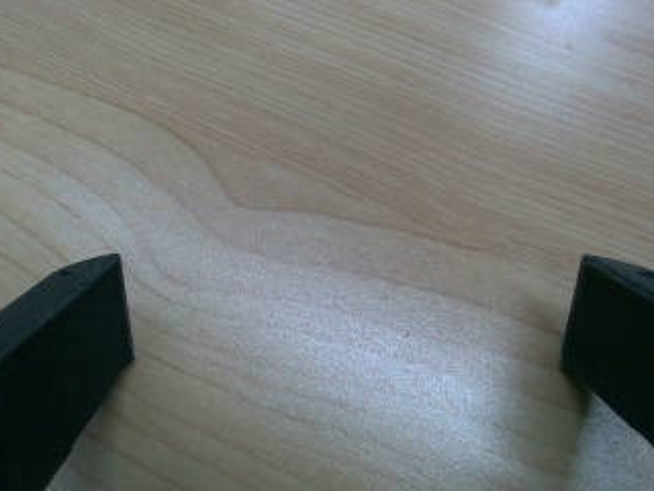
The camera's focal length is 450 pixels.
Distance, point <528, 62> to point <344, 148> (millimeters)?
67 mm
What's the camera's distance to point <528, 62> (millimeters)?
141 mm
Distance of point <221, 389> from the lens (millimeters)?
94 mm
